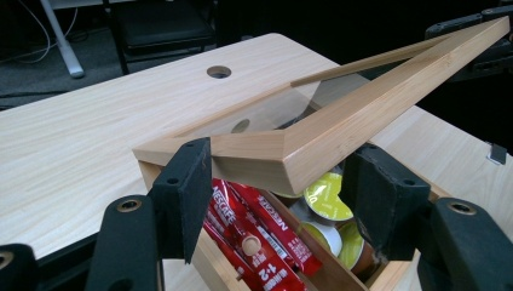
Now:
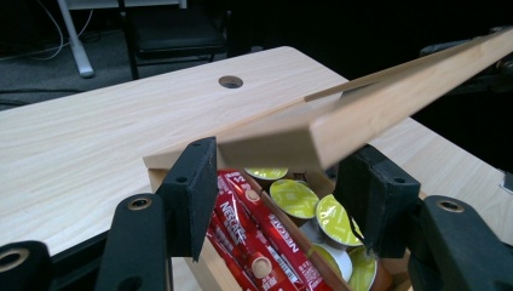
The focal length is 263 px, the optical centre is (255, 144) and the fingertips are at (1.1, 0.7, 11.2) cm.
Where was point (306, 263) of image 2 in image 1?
[295, 240]
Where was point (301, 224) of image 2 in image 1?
[291, 205]
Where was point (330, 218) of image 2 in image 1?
[318, 197]
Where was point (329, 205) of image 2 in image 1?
[318, 185]
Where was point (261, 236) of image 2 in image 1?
[251, 217]
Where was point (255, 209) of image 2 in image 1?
[245, 191]
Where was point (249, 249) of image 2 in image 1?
[239, 229]
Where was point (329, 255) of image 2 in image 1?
[318, 231]
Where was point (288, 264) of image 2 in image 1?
[278, 242]
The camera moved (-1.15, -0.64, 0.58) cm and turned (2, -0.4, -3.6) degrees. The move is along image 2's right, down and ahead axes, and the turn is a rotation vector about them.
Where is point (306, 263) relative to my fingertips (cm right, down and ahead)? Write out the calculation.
In image 1: (295, 240)
Lens distortion: small
Corrected for the turn = (295, 240) rotated by (-2, 0.4, 3.6) degrees = (291, 253)
Shift in x = 291 - 306 = -15 px
Pixels from centre = 291 - 255 = 36 px
Depth = (focal length × move right - pixels from centre × move ahead) / shift = (263 × (-1.15) - 36 × 0.58) / (-15) = (-302.45 - 20.88) / (-15) = -323.33 / (-15) = 21.6 cm
Right of the camera = (x - centre x) × depth / focal length = (306 - 255) × 21.6 / 263 = 4.2 cm
Down from the camera = (y - centre y) × depth / focal length = (263 - 144) × 21.6 / 263 = 9.8 cm
From the fingertips = (right, down, depth) - fingertips = (4.2, 9.8, 21.6) - (1.1, 0.7, 11.2) = (3.1, 9.1, 10.4) cm
If I closed now, would that point be between the fingertips? no
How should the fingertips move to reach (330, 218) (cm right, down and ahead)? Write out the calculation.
In image 1: (318, 197)
Lens distortion: small, but the shift is too small to rely on once the turn is undone
Depth by eye ≈ 23.5 cm
Right of the camera = (x - centre x) × depth / focal length = (330 - 255) × 23.5 / 263 = 6.7 cm
Down from the camera = (y - centre y) × depth / focal length = (218 - 144) × 23.5 / 263 = 6.6 cm
From the fingertips = (right, down, depth) - fingertips = (6.7, 6.6, 23.5) - (1.1, 0.7, 11.2) = (5.6, 5.9, 12.3) cm
If I closed now, would that point be between the fingertips? no
